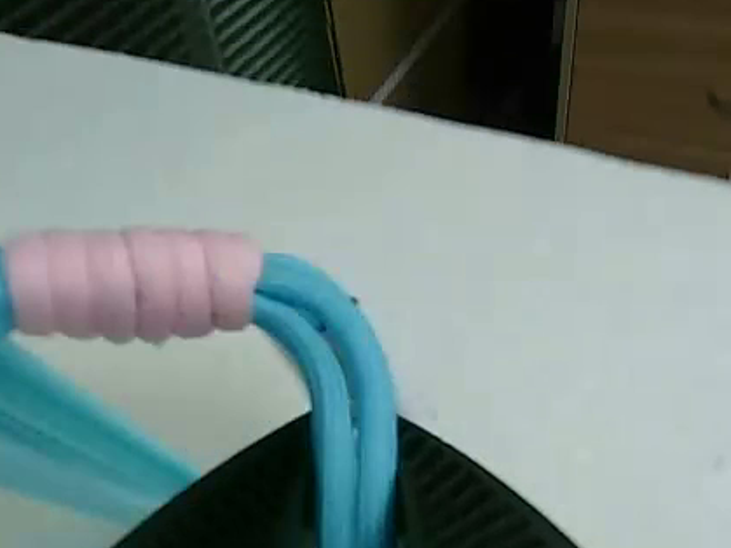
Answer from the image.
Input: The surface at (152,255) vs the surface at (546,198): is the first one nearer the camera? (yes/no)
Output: Yes.
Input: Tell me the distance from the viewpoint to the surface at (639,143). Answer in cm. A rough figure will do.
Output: 130 cm.
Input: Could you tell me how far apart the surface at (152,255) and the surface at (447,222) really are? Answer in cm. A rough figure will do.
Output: 29 cm.
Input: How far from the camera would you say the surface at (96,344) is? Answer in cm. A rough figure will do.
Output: 35 cm.
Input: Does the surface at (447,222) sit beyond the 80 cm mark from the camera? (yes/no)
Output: No.
